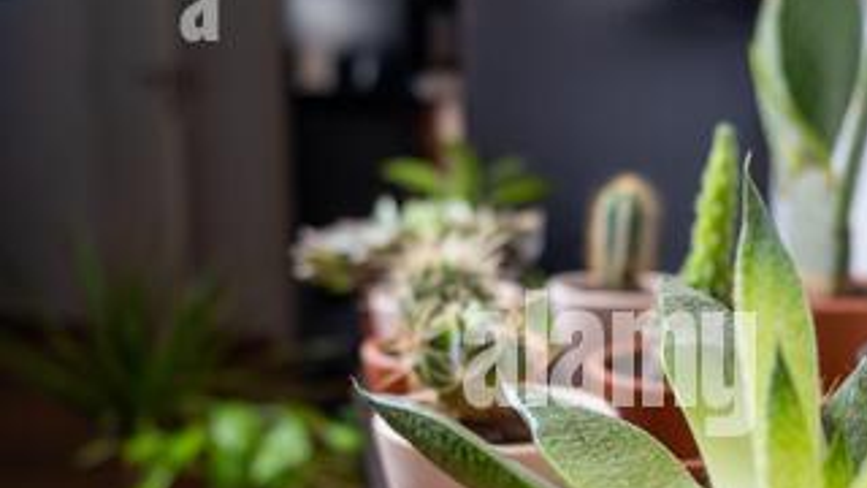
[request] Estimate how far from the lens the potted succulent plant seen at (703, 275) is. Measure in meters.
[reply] 0.556 m
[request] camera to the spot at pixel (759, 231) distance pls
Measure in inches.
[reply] 13.0 in
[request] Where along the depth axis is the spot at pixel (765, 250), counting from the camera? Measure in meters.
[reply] 0.328 m
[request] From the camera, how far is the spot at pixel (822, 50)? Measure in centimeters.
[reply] 56.9 cm
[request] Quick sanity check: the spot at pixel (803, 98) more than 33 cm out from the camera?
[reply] yes
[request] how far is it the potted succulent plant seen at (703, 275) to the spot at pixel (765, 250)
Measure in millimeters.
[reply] 228 mm
